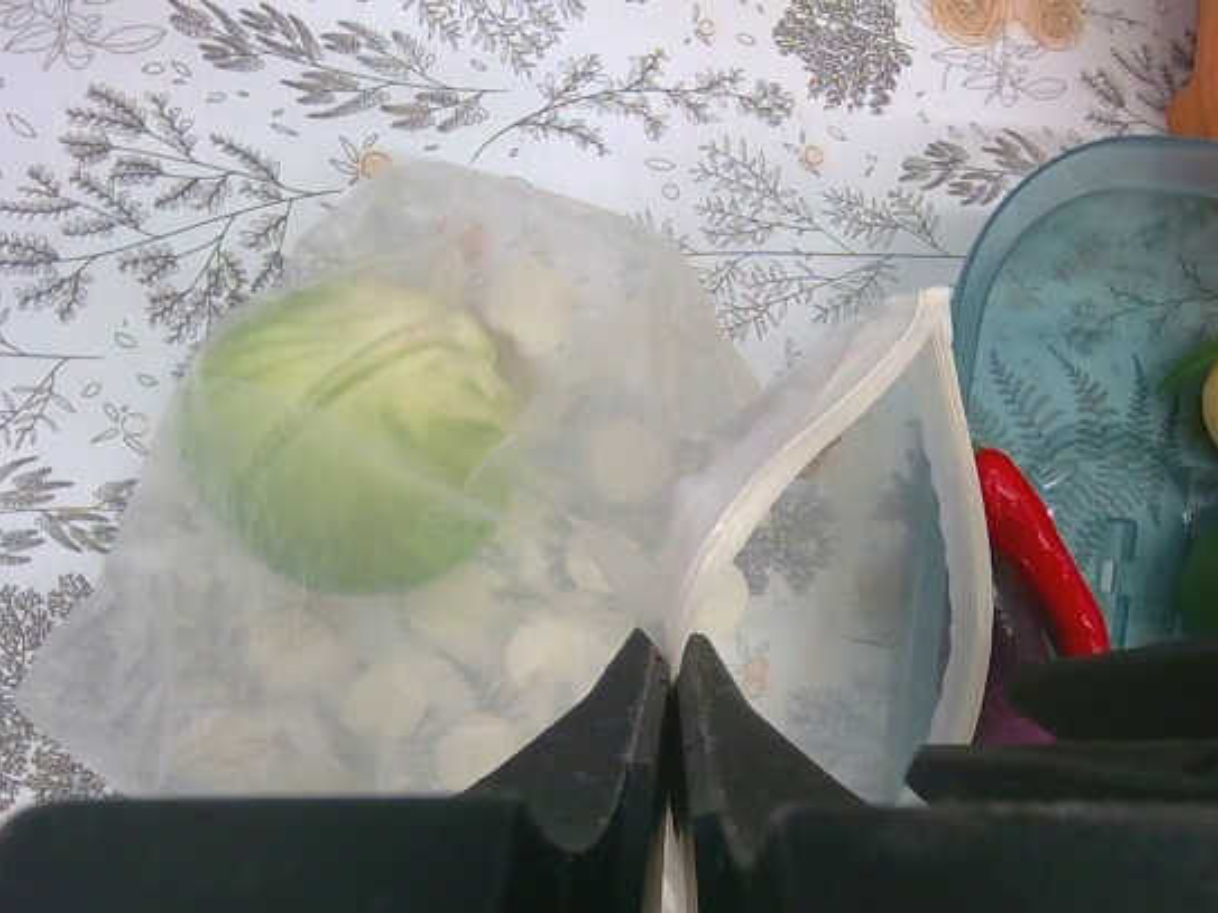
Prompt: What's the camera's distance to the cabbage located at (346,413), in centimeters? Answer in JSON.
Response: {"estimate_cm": 28.6}

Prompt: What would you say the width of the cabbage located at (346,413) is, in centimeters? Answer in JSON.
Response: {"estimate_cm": 9.9}

